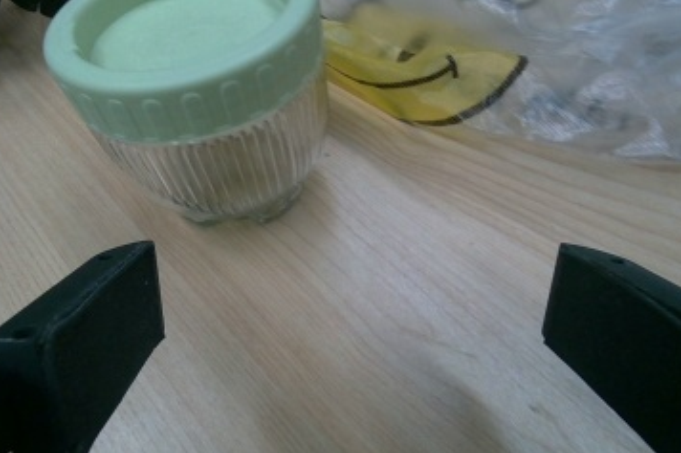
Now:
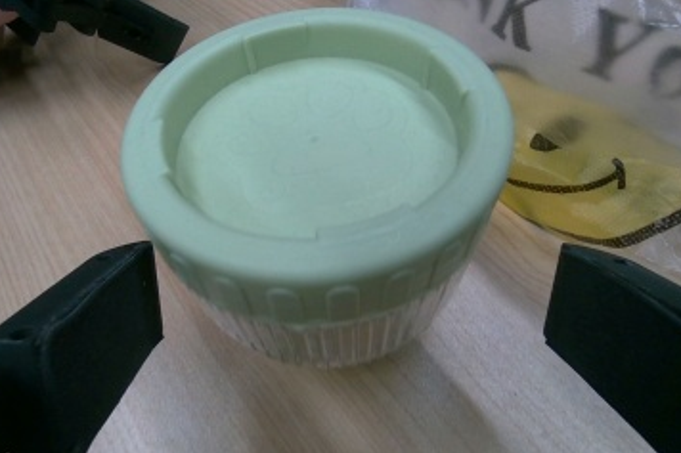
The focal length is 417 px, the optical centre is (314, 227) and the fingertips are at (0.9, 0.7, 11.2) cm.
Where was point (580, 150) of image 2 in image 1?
[426, 53]
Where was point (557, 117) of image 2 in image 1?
[411, 33]
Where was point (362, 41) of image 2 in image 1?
out of view
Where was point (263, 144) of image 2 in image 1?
[153, 39]
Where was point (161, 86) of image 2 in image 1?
[75, 3]
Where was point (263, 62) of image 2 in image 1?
out of view
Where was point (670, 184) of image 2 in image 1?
[489, 68]
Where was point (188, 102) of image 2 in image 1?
[98, 21]
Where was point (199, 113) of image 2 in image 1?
[109, 29]
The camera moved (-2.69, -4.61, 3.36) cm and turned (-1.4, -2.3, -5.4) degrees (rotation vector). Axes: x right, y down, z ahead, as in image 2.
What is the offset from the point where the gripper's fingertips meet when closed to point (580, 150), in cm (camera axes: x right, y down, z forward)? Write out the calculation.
Same point in image 1: (426, 53)
Lens distortion: small
Corrected for the turn = (426, 53) rotated by (1.4, 2.3, 5.4) degrees = (462, 51)
Parallax in x = 462 − 580 = -118 px
Pixels from centre = 462 − 314 = 148 px
Depth = (focal length × move right − pixels from centre × move ahead) ÷ parallax = (417 × (-2.69) − 148 × 3.36) ÷ (-118) = (-1121.73 − 497.28) ÷ (-118) = -1619.01 ÷ (-118) = 13.7 cm
Right of the camera = (x − centre x) × depth ÷ focal length = (580 − 314) × 13.7 ÷ 417 = 8.7 cm
Down from the camera = (y − centre y) × depth ÷ focal length = (150 − 227) × 13.7 ÷ 417 = -2.5 cm
Offset = (right, down, depth) − fingertips = (8.7, -2.5, 13.7) − (0.9, 0.7, 11.2) = (7.8, -3.2, 2.5) cm
Between the fingers? no
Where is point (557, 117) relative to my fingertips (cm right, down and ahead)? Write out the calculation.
Same point in image 1: (411, 33)
Lens distortion: small
Corrected for the turn = (411, 33) rotated by (1.4, 2.3, 5.4) degrees = (449, 29)
Parallax in x = 449 − 557 = -108 px
Pixels from centre = 449 − 314 = 135 px
Depth = (focal length × move right − pixels from centre × move ahead) ÷ parallax = (417 × (-2.69) − 135 × 3.36) ÷ (-108) = (-1121.73 − 453.6) ÷ (-108) = -1575.33 ÷ (-108) = 14.6 cm
Right of the camera = (x − centre x) × depth ÷ focal length = (557 − 314) × 14.6 ÷ 417 = 8.5 cm
Down from the camera = (y − centre y) × depth ÷ focal length = (117 − 227) × 14.6 ÷ 417 = -3.9 cm
Offset = (right, down, depth) − fingertips = (8.5, -3.9, 14.6) − (0.9, 0.7, 11.2) = (7.6, -4.6, 3.4) cm
Between the fingers? no
